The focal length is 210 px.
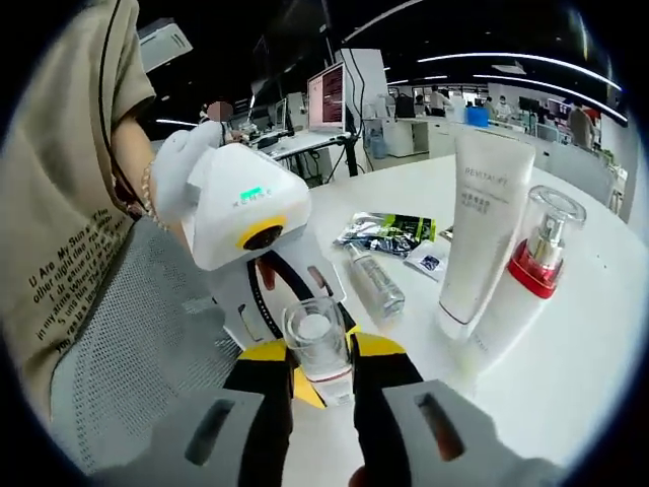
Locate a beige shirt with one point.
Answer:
(61,202)

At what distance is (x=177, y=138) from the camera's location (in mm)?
77

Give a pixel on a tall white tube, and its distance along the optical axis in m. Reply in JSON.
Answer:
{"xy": [487, 223], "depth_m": 0.109}

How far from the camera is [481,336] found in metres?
0.117

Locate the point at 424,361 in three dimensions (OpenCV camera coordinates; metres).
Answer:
(0.096, 0.113, 0.163)

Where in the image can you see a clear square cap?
(316, 340)

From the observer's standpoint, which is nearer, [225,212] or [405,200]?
[225,212]

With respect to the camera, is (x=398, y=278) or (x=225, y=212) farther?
(x=398, y=278)

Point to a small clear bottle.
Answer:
[373,279]

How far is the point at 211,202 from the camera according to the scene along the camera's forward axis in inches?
3.22

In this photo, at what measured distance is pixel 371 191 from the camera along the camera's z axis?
0.518 metres

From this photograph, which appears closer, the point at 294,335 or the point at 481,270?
the point at 294,335

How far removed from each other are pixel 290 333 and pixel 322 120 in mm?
749

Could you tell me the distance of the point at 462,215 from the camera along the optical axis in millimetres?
127

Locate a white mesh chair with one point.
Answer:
[132,335]

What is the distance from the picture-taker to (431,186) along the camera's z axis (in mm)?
486

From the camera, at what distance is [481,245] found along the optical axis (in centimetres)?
11.8

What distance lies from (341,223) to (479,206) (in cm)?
30.5

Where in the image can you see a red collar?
[532, 265]

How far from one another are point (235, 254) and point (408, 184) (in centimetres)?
52.1

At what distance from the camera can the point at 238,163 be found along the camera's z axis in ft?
0.299

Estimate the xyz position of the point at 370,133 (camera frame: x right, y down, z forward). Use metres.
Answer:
(0.883, -2.011, 3.518)

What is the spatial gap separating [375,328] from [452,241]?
0.121 m
